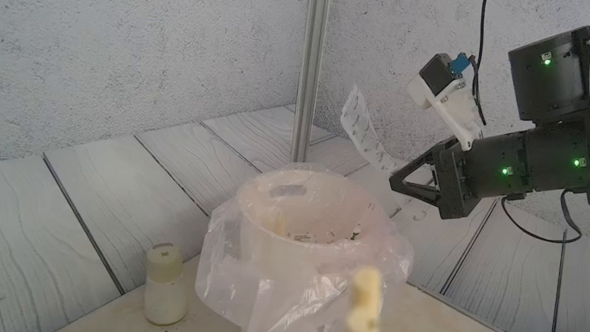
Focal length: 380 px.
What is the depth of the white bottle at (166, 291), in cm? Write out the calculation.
True span ≈ 12.1 cm
Opposite edges: (166, 243), (166, 324)
Apparent span = 324 - 243 = 81 px
Distance = focal length * true span / apparent span = 380 * 12.1 / 81 = 56.8 cm
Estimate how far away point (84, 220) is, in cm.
54.3
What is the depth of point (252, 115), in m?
0.77
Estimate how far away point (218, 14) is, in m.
0.62
